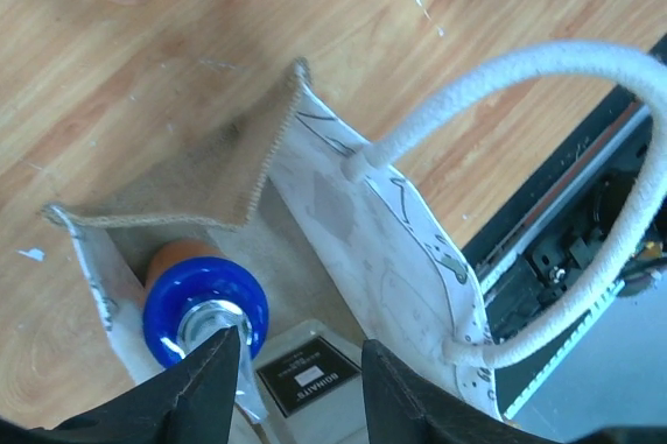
### how far is the bag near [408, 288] away from the gripper tips
Answer in centimeters.
13.0cm.

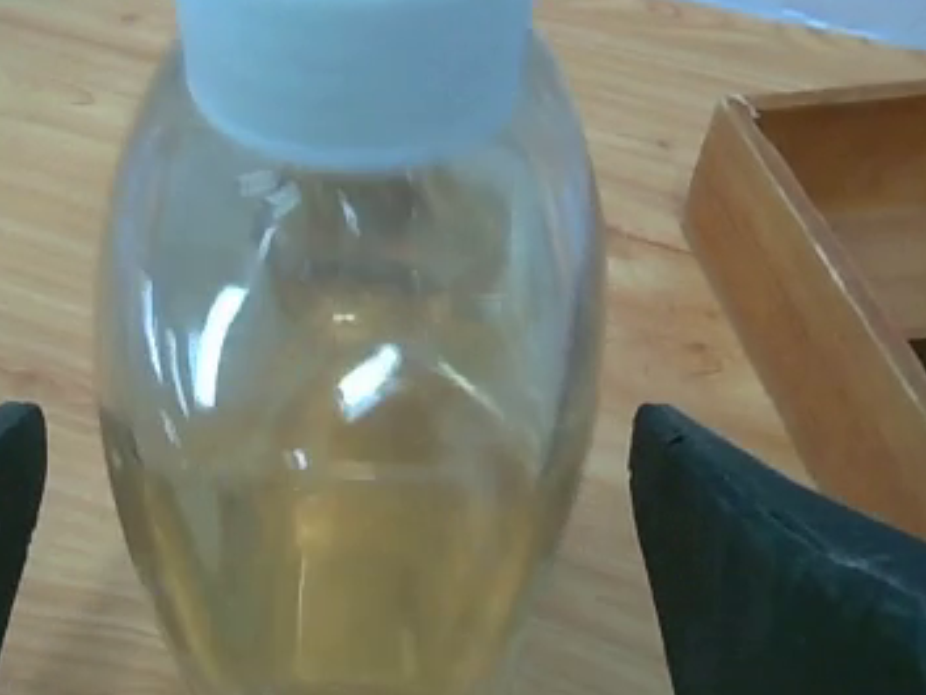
### how far is the wooden tray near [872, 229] away from the gripper tips
Answer in centimeters.
22.9cm.

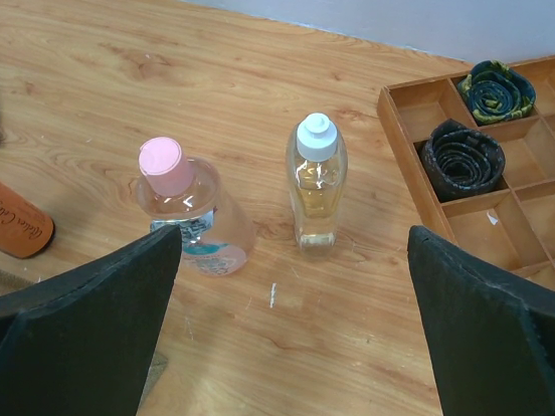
### how far is the wooden tray near [544, 217] away from the gripper tips
Answer in centimeters.
41.3cm.

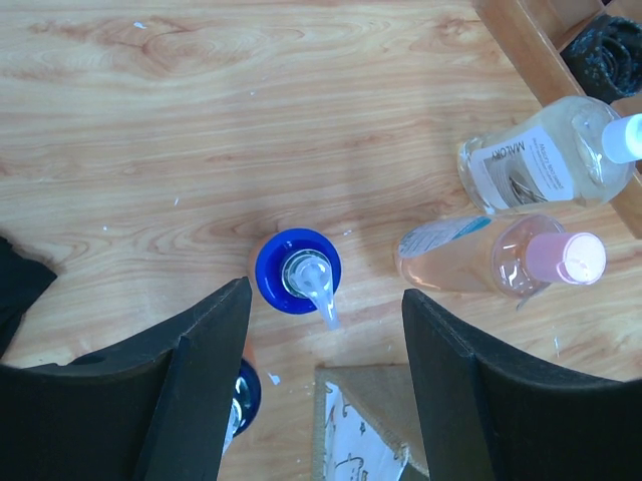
### how far is the blue cap near [291, 241] away from the gripper tips
Answer in centimeters.
9.8cm.

